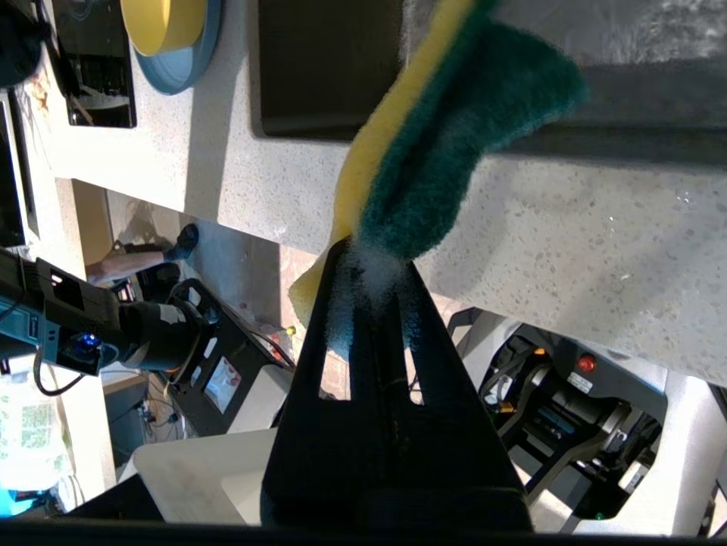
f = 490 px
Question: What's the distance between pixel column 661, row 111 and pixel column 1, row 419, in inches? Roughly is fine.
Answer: Around 66 in.

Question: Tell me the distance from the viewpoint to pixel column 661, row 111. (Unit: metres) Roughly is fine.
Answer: Around 0.42 m.

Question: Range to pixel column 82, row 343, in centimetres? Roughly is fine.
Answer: Around 50 cm.

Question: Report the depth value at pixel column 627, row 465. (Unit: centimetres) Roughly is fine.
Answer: Around 101 cm.

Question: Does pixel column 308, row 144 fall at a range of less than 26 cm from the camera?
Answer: Nope.

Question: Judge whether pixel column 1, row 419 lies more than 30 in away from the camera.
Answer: Yep.

